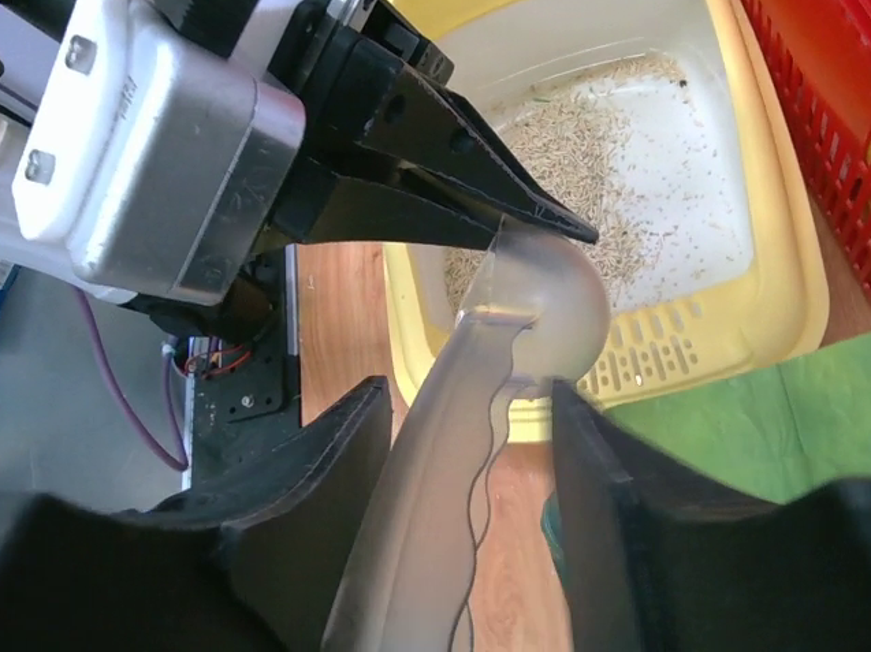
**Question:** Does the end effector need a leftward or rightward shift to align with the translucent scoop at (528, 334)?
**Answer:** Right, I think.

